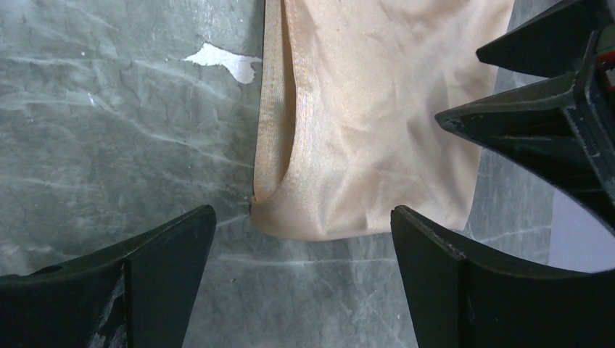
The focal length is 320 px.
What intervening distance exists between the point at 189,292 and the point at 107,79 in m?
0.089

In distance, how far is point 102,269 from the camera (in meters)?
0.077

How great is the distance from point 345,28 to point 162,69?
115 millimetres

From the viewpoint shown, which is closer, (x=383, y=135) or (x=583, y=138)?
(x=583, y=138)

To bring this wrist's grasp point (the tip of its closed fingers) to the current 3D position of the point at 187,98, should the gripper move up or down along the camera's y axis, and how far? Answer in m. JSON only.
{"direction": "up", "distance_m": 0.052}

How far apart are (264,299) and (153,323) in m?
0.092

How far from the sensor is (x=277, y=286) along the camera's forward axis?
0.609 feet

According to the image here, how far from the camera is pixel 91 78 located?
11.9cm

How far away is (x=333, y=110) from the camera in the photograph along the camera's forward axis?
0.187 metres

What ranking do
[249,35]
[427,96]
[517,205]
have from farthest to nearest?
[517,205]
[427,96]
[249,35]

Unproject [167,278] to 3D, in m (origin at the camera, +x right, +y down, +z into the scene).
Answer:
(-0.048, 0.035, 0.104)

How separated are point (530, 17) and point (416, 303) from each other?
0.437 m

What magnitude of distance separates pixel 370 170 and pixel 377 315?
12.4 cm

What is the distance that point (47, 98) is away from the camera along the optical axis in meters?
0.111

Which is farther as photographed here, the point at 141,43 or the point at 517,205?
the point at 517,205

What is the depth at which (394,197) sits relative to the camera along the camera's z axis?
22.5 cm

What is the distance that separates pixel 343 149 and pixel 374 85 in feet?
0.181

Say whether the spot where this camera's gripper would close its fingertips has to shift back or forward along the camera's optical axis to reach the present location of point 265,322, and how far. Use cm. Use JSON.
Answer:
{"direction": "forward", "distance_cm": 3.3}

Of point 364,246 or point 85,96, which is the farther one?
point 364,246

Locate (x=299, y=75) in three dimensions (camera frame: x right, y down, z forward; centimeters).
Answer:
(-0.7, -4.6, 14.9)

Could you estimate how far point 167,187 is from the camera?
0.140 metres

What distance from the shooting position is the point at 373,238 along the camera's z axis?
0.782 feet

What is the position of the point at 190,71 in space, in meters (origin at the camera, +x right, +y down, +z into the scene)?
(-0.055, -0.046, 0.141)

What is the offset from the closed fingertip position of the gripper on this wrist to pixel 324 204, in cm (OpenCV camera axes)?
(1.2, -0.1, 2.1)

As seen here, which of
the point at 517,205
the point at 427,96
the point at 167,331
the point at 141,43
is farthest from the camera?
the point at 517,205

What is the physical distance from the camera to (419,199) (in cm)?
25.0

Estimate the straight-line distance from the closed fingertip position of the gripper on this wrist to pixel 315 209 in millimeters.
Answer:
13
